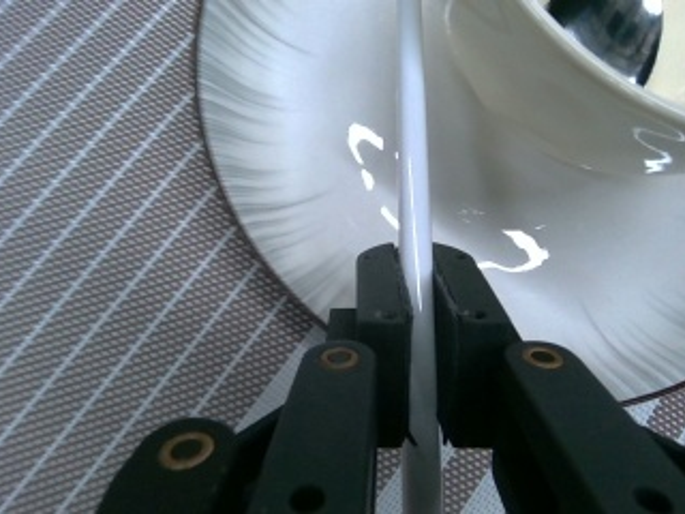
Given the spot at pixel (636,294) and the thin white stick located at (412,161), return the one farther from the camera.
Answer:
the spot at pixel (636,294)
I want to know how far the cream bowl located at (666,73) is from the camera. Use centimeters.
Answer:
Around 13.3 centimeters.
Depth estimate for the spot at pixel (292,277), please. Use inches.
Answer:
That's 4.5 inches.
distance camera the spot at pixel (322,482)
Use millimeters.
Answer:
49 millimeters.
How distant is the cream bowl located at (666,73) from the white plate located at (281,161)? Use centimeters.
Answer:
It comes to 11.8 centimeters.
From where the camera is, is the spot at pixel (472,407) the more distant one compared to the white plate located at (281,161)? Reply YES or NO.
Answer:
NO
